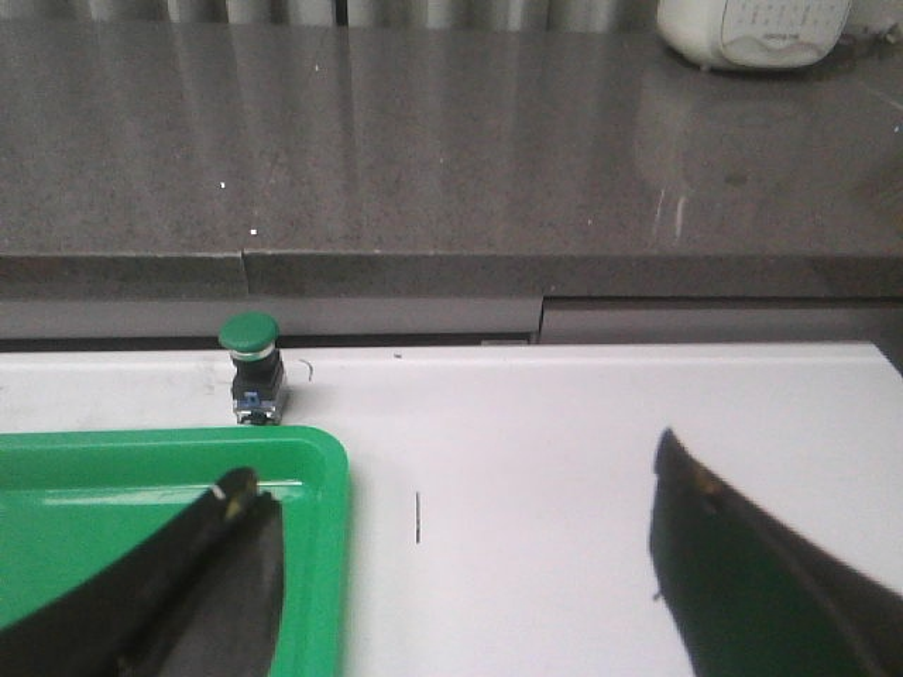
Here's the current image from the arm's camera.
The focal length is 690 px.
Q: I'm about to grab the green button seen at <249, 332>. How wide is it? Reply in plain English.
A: The green button seen at <249, 332> is approximately 1.5in in width.
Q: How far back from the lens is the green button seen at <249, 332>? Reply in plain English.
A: Seen from the camera, the green button seen at <249, 332> lies at a depth of 18.2in.
